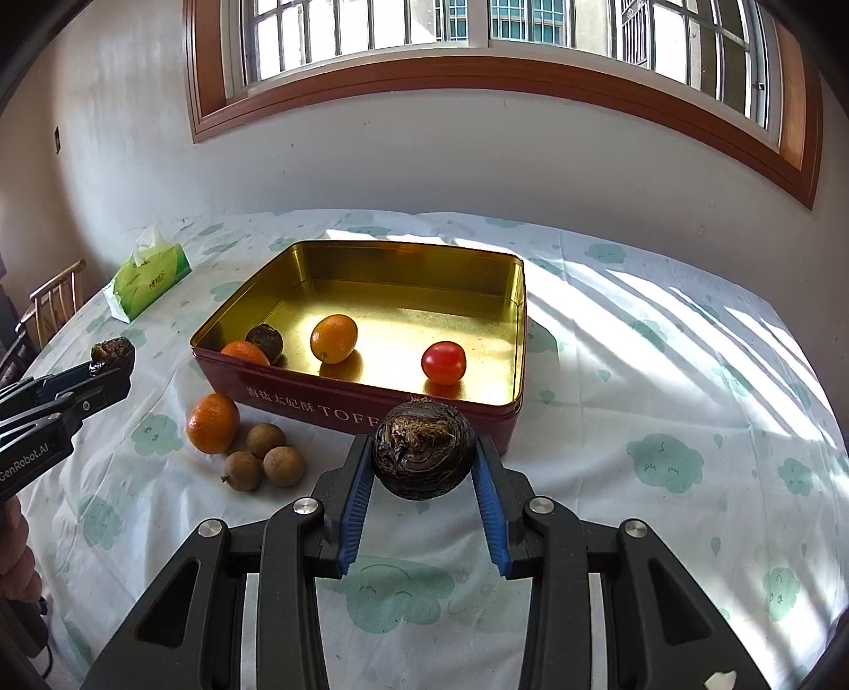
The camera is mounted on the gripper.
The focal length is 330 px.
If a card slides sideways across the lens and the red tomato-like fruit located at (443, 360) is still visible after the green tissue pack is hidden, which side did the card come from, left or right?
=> left
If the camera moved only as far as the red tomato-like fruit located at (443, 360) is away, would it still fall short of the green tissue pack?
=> yes
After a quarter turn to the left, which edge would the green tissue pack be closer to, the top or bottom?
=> bottom
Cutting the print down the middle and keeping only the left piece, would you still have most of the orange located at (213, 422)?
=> yes
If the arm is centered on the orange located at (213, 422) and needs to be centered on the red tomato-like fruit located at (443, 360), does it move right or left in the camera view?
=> right
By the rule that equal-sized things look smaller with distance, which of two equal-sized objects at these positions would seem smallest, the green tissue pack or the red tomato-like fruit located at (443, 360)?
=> the green tissue pack
